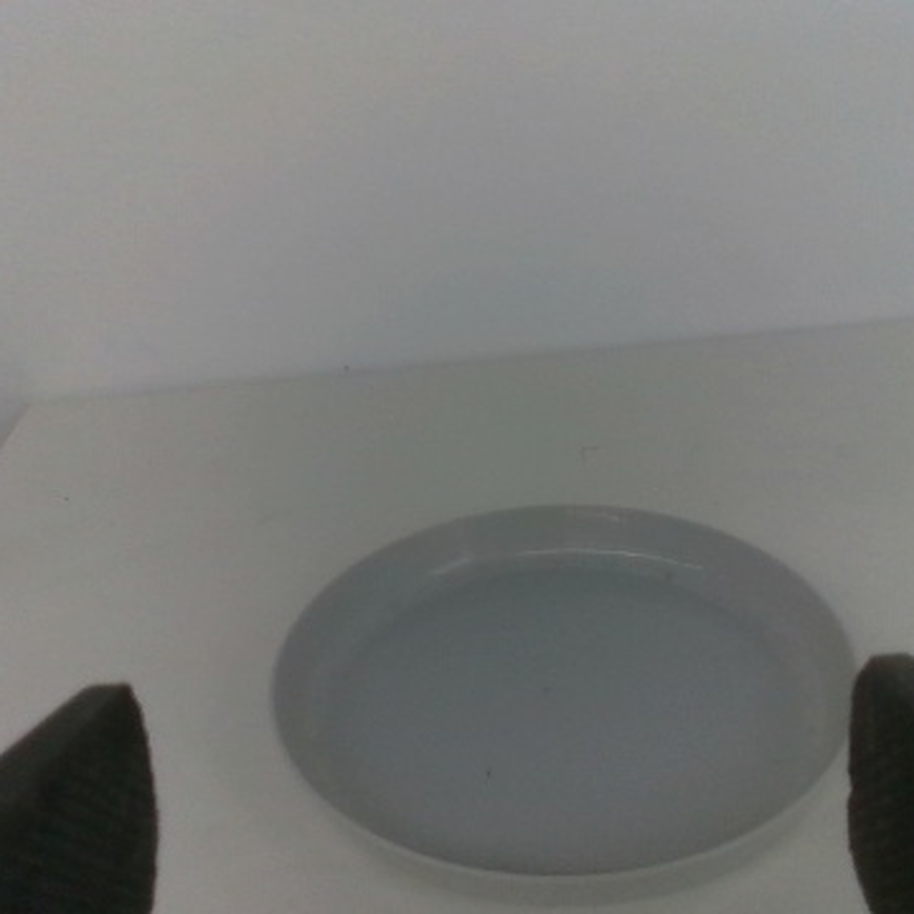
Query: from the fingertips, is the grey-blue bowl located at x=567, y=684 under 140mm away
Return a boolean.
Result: false
